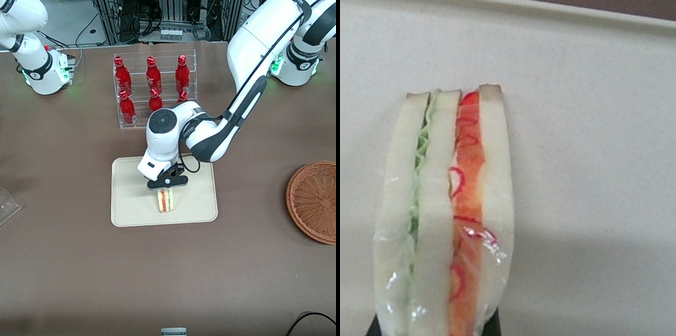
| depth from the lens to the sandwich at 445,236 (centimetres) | 13.5 |
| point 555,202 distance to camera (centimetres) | 22.0 |
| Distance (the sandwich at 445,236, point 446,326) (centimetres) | 2.7 |
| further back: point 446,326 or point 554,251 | point 554,251 |
